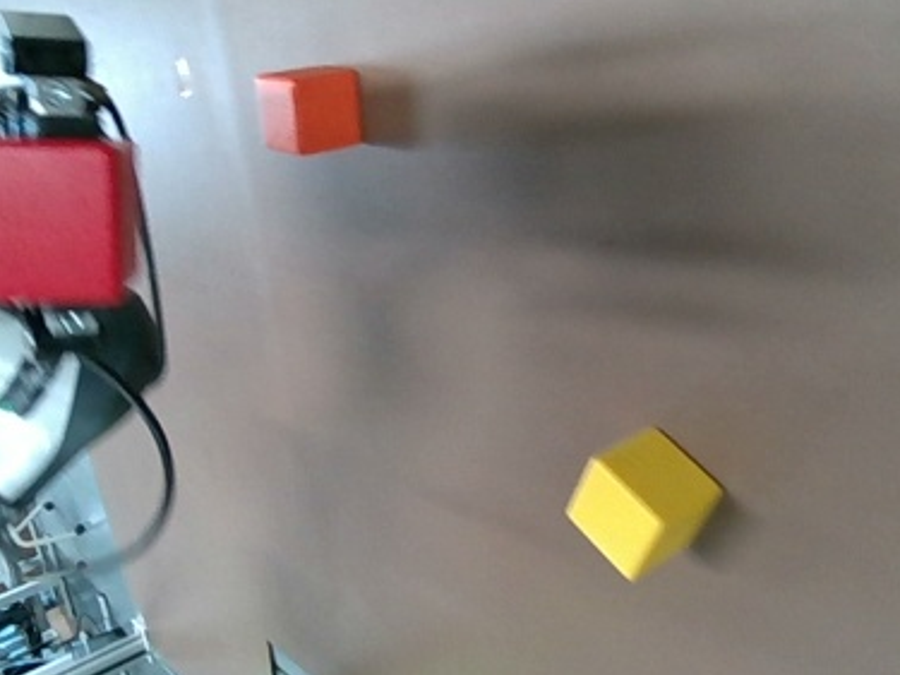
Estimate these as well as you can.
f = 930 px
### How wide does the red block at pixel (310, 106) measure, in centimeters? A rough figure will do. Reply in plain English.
The red block at pixel (310, 106) measures 7 cm across.

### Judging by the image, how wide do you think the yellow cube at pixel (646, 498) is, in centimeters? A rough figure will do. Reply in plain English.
Measured across, the yellow cube at pixel (646, 498) comes to 7 cm.

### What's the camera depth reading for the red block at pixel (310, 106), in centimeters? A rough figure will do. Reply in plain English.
In this image, the depth of the red block at pixel (310, 106) is roughly 59 cm.

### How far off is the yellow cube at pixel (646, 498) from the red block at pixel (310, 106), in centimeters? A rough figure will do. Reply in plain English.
In the real scene, the red block at pixel (310, 106) and the yellow cube at pixel (646, 498) are separated by 32 cm, point to point.

